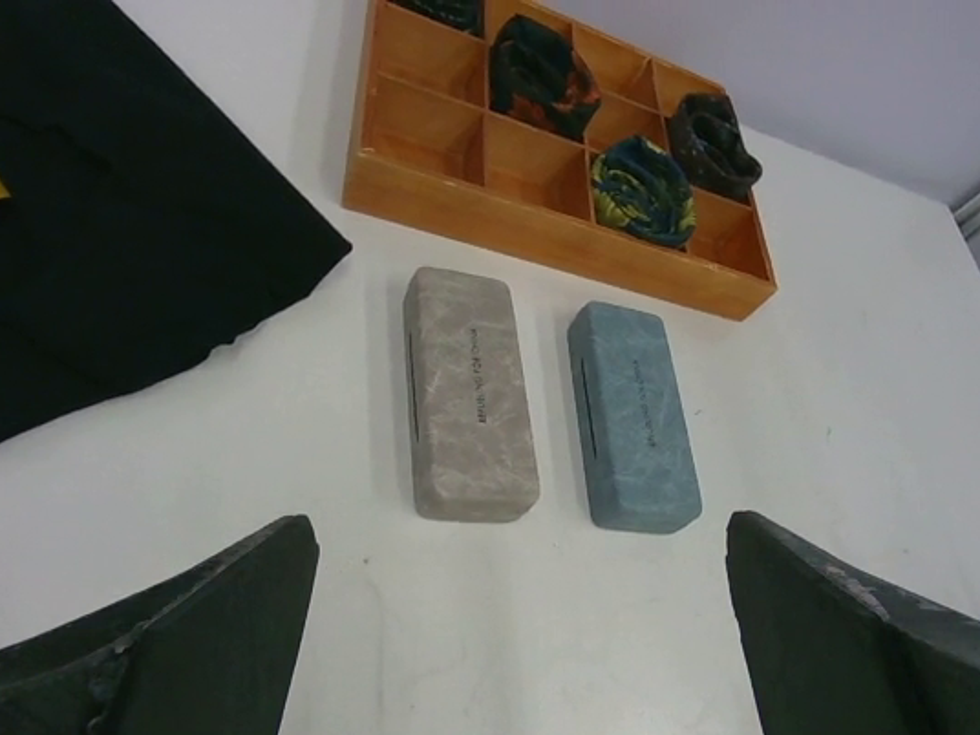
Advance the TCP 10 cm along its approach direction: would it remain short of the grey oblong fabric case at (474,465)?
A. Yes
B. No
A.
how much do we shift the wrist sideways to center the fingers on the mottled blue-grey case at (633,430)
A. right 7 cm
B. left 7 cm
A.
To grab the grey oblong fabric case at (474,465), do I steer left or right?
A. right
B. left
B.
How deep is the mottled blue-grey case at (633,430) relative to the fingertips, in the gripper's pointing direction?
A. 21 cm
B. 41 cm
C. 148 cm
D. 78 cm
A.
